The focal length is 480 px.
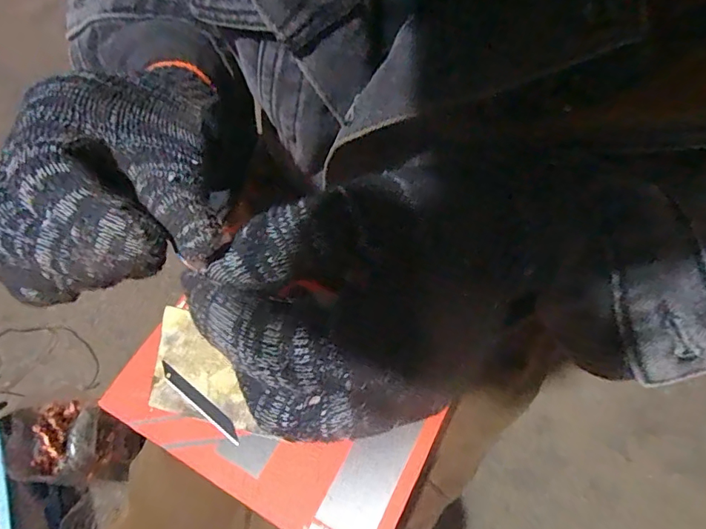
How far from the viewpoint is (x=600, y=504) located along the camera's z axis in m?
0.655

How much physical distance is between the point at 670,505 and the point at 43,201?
31.80 inches

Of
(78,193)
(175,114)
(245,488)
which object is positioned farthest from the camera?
(245,488)

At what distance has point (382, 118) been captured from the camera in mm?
225

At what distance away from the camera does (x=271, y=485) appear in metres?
0.295

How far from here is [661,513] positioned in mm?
658

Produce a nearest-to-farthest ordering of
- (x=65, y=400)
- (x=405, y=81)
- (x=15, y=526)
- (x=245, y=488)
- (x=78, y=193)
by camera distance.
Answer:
(x=78, y=193)
(x=405, y=81)
(x=245, y=488)
(x=15, y=526)
(x=65, y=400)

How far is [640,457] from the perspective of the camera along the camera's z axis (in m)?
0.674

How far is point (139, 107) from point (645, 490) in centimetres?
76.9

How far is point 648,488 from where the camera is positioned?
66.8cm

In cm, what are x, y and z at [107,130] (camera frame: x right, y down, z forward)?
(-8.9, -4.8, 17.0)

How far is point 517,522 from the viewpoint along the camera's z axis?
0.656 meters

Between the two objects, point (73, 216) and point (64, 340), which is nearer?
point (73, 216)

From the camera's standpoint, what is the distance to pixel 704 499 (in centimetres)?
67.1

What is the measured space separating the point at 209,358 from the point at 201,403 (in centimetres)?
3.2

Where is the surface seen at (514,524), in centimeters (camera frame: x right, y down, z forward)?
(21.4, 34.9, 65.6)

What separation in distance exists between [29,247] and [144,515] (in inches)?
10.83

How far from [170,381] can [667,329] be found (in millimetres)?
290

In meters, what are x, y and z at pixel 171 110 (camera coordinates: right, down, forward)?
(-0.074, -0.063, 0.193)

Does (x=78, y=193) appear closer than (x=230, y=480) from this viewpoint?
Yes

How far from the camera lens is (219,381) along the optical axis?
329 millimetres

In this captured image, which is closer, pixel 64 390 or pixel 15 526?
pixel 15 526

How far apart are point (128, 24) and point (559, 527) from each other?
72.6cm
